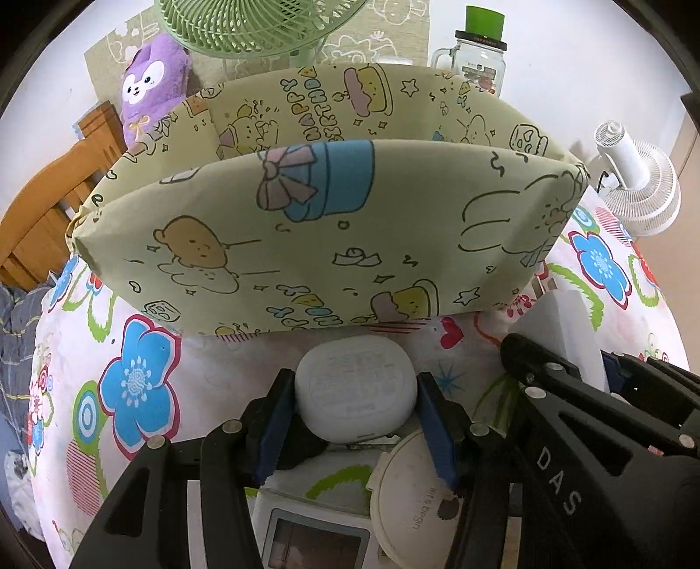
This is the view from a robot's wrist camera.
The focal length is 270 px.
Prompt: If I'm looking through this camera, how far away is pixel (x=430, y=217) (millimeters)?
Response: about 71 millimeters

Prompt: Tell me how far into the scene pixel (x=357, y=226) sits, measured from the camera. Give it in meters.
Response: about 0.072 meters

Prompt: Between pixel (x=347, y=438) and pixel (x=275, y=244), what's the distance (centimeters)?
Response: about 7.8 centimeters

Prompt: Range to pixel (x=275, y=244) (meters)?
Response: about 0.075 meters

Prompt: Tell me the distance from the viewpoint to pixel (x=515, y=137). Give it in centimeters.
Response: about 8.9 centimeters

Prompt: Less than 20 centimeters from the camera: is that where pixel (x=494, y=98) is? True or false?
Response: true

